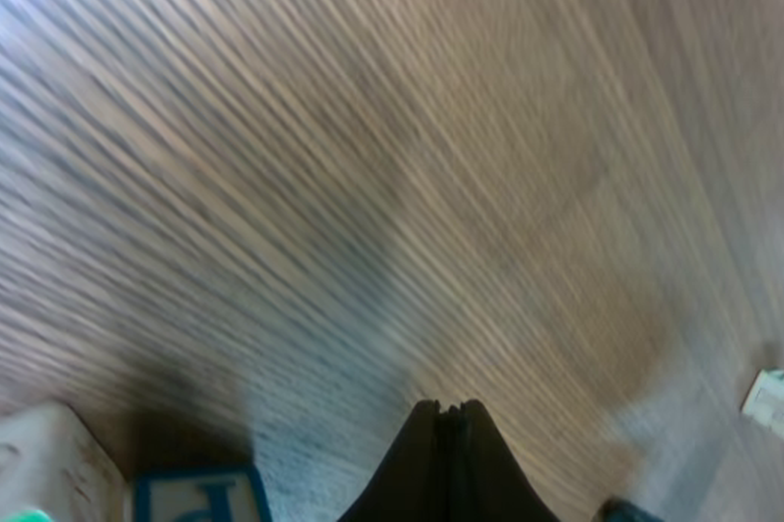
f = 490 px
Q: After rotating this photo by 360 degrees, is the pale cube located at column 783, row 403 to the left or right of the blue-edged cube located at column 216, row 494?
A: right
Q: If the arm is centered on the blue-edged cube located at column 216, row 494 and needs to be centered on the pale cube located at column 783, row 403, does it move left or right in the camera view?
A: right
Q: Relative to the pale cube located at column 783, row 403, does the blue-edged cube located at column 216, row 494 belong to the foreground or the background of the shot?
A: the foreground
